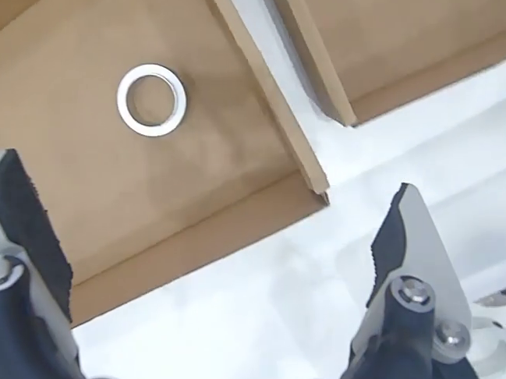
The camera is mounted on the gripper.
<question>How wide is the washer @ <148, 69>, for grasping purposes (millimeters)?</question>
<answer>50</answer>
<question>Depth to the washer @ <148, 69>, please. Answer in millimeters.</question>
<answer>252</answer>
